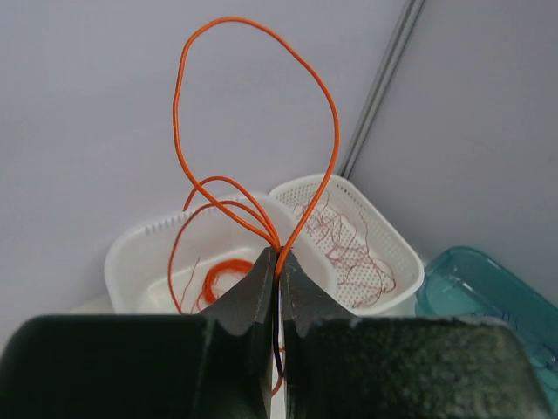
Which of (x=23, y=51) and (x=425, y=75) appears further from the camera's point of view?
(x=425, y=75)

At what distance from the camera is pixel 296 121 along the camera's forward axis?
696mm

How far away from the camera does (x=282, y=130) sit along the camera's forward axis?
0.685 meters

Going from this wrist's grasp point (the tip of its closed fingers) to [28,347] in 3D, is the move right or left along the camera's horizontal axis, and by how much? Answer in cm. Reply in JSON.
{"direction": "left", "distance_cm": 2.2}

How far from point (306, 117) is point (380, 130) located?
0.252 metres

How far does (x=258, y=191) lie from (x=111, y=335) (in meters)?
0.751

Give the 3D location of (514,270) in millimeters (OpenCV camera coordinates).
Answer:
(517, 122, 747)

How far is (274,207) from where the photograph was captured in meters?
0.682

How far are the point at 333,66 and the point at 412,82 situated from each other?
0.694 ft

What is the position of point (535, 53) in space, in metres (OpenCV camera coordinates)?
(0.431, -0.272, 0.572)

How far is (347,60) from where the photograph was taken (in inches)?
26.44

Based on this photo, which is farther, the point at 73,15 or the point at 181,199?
the point at 181,199

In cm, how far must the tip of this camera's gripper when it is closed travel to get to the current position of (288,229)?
52.6

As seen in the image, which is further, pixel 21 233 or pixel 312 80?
pixel 312 80

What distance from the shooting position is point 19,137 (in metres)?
0.372

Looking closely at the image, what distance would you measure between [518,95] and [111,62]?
666 millimetres

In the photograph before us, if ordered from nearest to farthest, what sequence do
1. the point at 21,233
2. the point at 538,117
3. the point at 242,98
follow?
the point at 21,233 < the point at 242,98 < the point at 538,117

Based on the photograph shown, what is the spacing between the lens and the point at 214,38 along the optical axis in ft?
1.477

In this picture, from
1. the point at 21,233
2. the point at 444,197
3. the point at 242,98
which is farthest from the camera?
the point at 444,197

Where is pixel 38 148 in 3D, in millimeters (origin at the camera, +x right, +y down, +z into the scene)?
(-281, -77, 393)

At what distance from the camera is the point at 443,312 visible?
2.464 ft

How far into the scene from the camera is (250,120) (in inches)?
23.77

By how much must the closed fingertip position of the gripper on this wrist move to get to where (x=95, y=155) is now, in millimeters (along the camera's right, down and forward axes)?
(-243, -95, 299)

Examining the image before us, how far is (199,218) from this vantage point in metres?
0.649

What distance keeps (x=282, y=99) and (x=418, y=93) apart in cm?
33.3

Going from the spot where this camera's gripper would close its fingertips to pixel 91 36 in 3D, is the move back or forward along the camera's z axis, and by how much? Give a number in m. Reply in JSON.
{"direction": "forward", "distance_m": 0.204}

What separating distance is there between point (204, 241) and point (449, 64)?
608 mm
